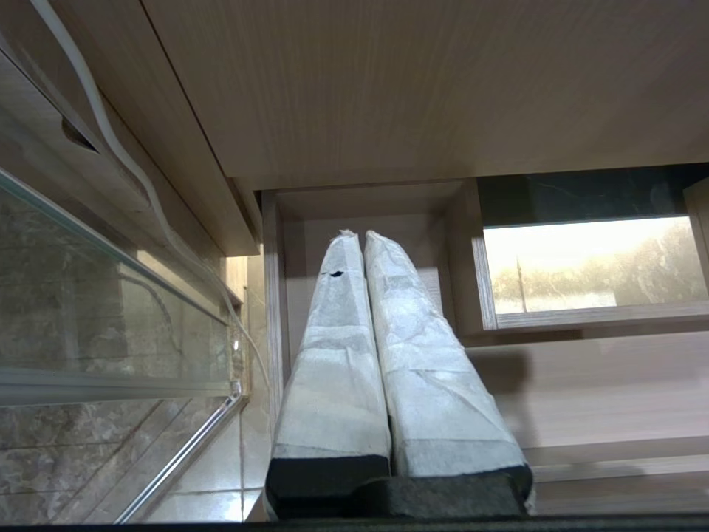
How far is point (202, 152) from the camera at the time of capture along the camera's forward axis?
0.438 meters

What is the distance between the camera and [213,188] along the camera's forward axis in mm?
519

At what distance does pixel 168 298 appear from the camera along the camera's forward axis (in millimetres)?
542

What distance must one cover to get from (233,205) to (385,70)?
0.933 ft

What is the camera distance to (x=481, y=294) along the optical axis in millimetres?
607

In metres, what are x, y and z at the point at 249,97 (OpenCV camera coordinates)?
(-0.083, -0.130, 0.366)

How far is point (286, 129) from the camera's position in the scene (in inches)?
16.53

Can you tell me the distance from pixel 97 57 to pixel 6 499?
836 millimetres

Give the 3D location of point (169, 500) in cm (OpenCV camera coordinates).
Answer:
(-33.0, 41.8, 81.0)

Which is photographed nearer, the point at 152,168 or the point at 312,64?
the point at 312,64

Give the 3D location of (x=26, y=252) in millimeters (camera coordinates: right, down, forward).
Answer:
(-217, -9, 297)

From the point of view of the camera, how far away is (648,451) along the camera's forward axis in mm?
625

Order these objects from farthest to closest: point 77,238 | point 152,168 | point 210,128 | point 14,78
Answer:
point 152,168 → point 210,128 → point 77,238 → point 14,78

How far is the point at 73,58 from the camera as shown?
23.6 centimetres

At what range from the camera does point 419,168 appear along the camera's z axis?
21.34 inches

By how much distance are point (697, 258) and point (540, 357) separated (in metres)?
0.314

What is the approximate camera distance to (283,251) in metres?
0.712

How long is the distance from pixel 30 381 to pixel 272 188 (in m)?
0.346

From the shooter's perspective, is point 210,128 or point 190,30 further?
point 210,128

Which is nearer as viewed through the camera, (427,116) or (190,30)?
(190,30)

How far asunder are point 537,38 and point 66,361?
398mm

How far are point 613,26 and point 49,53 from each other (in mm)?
351

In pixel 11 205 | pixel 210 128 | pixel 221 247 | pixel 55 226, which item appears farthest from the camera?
pixel 221 247
